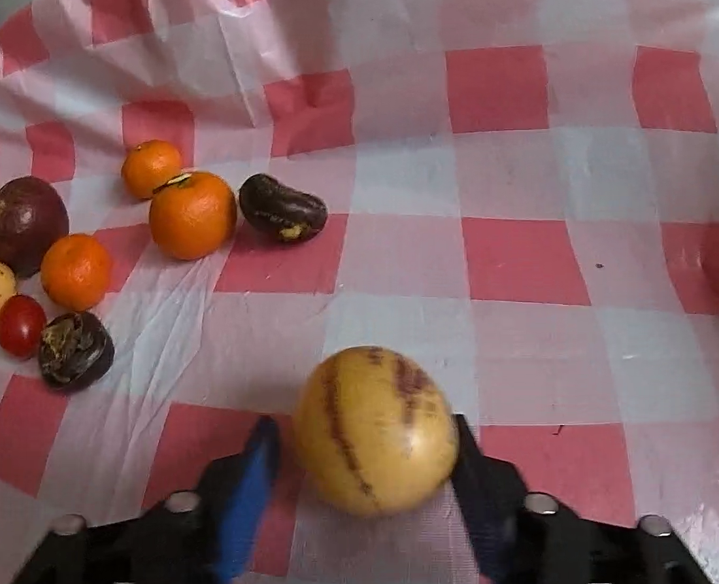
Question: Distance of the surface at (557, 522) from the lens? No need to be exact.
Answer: Approx. 6 cm.

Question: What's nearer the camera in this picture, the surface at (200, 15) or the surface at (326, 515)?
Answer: The surface at (326, 515).

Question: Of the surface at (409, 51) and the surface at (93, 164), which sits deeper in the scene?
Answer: The surface at (93, 164).

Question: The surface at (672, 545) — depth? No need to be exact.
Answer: Approx. 5 cm.

